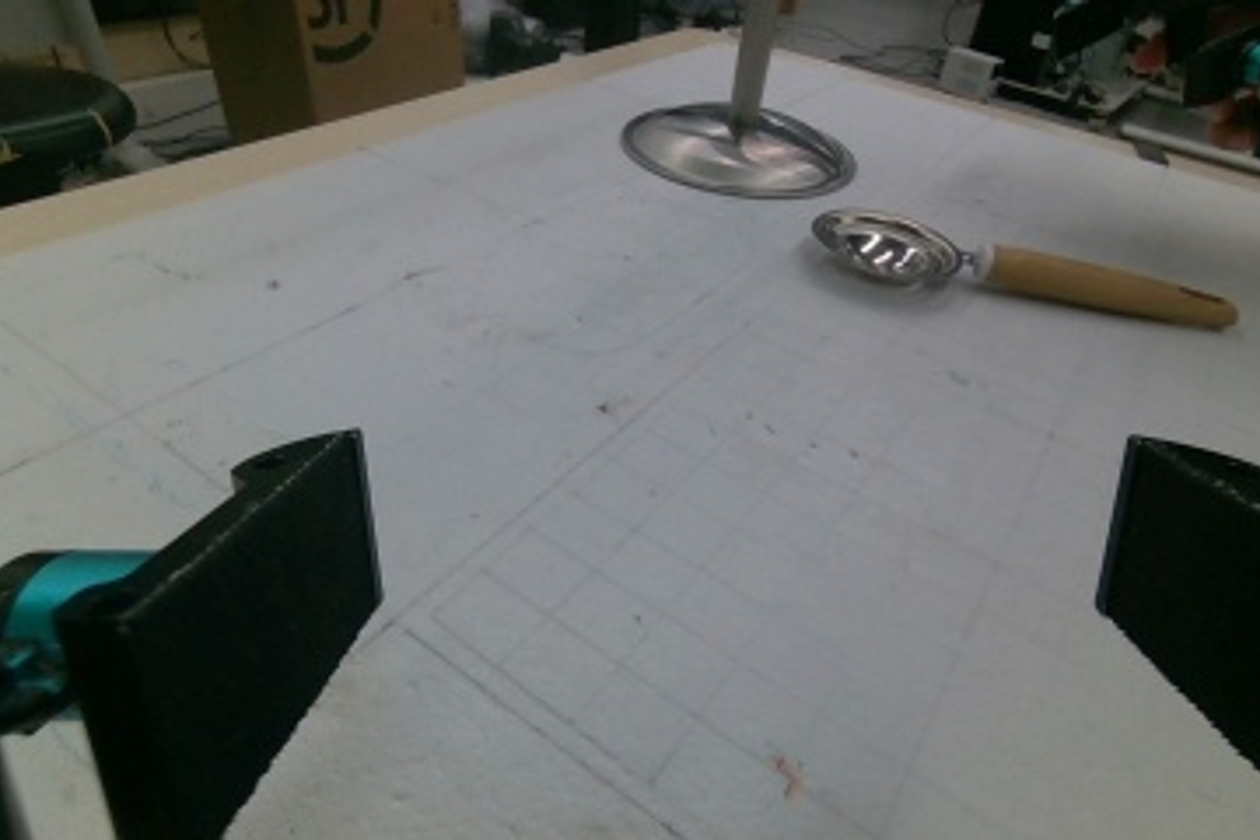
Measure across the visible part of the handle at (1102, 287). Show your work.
Physical size ≈ 12.4 cm
Edge pixels: (985, 264), (1236, 314)
Apparent size = √((1236 - 985)² + (314 - 264)²) = 256 px
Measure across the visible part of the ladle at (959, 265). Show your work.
Physical size ≈ 20.2 cm
Edge pixels: (815, 231), (1221, 328)
Apparent size = √((1221 - 815)² + (328 - 231)²) = 417 px
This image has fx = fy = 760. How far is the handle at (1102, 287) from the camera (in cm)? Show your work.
Distance = focal length · physical size / apparent size = 760 · 12.4 / 256 = 36.8 cm
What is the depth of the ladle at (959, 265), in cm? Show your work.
Distance = focal length · physical size / apparent size = 760 · 20.2 / 417 = 36.8 cm
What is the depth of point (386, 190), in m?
0.388
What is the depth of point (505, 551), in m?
0.216
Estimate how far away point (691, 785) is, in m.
0.171
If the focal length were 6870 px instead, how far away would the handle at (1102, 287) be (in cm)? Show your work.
Distance = focal length · physical size / apparent size = 6870 · 12.4 / 256 = 332.8 cm
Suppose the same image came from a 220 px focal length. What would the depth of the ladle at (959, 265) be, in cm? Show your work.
Distance = focal length · physical size / apparent size = 220 · 20.2 / 417 = 10.7 cm
